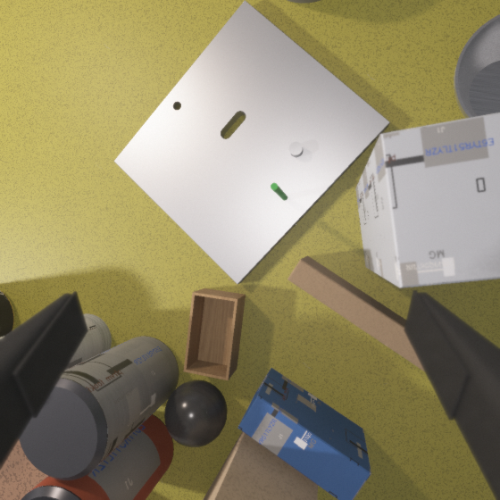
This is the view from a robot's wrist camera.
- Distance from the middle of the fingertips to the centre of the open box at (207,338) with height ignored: 9.0cm
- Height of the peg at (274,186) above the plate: 6.2cm
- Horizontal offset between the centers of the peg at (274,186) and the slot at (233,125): 7.8cm
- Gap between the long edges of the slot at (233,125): 1.0cm
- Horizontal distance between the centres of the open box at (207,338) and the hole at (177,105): 20.3cm
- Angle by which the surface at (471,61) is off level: 57 degrees
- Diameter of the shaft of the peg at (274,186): 0.5cm
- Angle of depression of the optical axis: 78 degrees
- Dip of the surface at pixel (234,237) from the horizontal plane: 0 degrees
